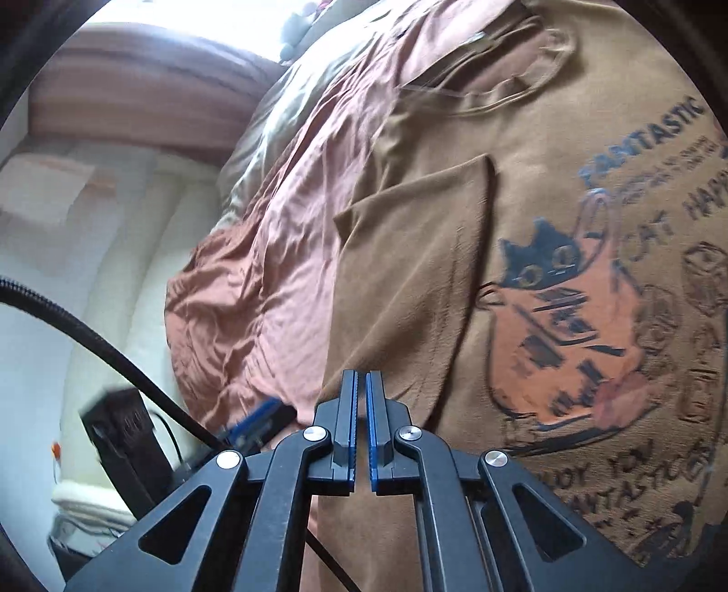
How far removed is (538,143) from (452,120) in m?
0.089

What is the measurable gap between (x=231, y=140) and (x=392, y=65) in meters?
1.244

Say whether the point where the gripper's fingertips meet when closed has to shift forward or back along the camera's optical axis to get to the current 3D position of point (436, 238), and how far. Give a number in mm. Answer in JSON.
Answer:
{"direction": "forward", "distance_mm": 45}

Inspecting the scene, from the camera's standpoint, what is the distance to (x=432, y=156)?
200 millimetres

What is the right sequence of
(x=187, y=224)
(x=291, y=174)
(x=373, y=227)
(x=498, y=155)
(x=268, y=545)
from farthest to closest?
(x=187, y=224) → (x=291, y=174) → (x=373, y=227) → (x=498, y=155) → (x=268, y=545)

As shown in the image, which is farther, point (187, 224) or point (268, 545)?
point (187, 224)

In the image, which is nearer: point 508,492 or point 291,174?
point 508,492

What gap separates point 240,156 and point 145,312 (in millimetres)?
724

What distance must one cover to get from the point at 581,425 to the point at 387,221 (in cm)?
20.0

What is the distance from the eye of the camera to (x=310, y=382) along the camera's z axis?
28.4 cm

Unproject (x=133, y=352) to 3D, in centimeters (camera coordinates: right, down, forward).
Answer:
(-84.4, 16.3, 81.0)

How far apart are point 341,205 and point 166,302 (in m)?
0.712

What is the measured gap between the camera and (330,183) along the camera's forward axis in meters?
0.364

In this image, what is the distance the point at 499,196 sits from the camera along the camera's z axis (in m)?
0.142

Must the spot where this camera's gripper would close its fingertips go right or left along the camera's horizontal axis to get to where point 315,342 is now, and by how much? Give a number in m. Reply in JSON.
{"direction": "left", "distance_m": 0.049}

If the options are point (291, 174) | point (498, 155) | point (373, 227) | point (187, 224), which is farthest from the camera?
point (187, 224)

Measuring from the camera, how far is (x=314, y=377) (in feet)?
0.925

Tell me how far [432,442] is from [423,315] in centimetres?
9.7

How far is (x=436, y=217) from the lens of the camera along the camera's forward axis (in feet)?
0.597

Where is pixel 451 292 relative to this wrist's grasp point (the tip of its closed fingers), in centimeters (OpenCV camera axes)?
(5.0, -4.6, 2.3)

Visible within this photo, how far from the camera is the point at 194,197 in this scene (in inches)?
47.10

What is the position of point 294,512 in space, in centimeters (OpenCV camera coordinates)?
(-1.4, 4.6, 5.0)

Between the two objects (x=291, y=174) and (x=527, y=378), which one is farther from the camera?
(x=291, y=174)

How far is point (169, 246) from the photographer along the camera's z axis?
41.23 inches

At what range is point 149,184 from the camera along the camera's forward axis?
106.4cm

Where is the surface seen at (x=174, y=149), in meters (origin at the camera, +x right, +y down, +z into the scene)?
(-0.959, -0.830, 1.075)

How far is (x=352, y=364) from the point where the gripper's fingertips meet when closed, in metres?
0.074
